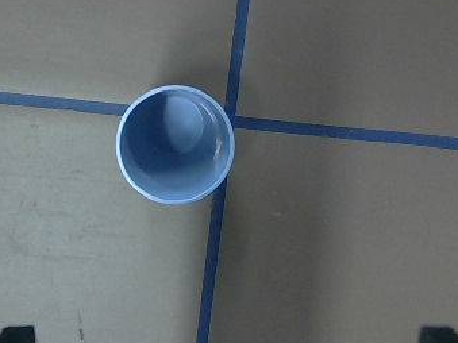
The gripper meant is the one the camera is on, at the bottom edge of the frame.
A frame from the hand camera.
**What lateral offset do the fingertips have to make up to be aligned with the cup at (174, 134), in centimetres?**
1.4 centimetres to the left

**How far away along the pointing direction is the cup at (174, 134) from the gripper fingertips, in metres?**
0.360 metres

